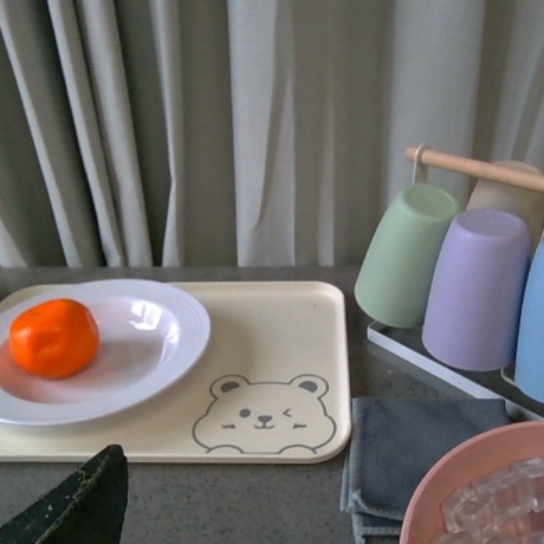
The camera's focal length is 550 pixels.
forward gap from the fingertips along the gripper's pointing direction to the orange located at (53, 336): 331 millimeters
required lateral move for the orange located at (53, 336): left
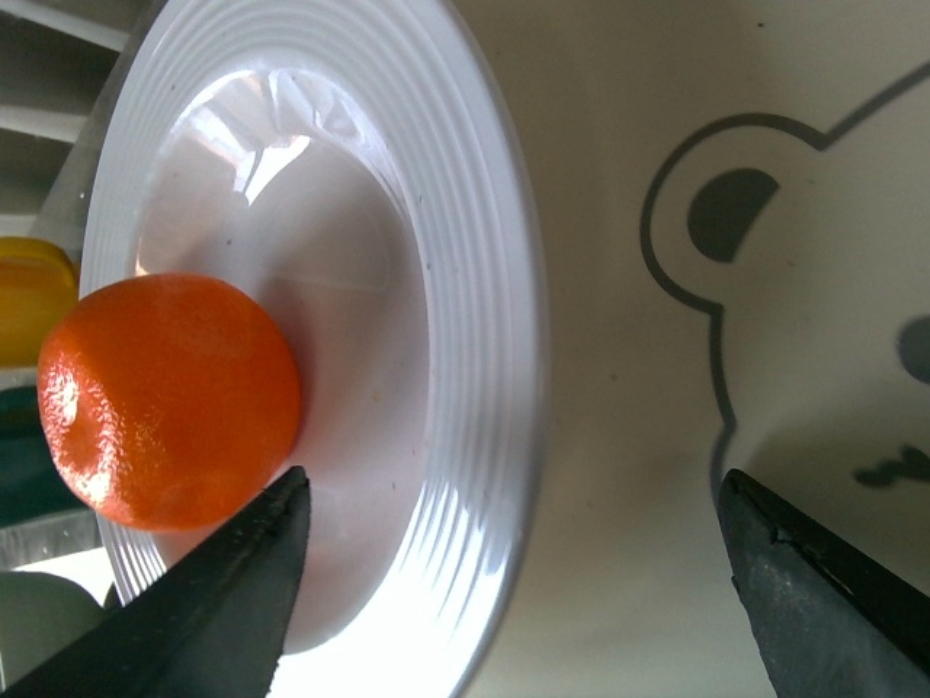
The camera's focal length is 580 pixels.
forward gap from the fingertips along the gripper's pointing direction to the orange located at (169, 381): 49 millimeters
required lateral move for the orange located at (169, 381): left
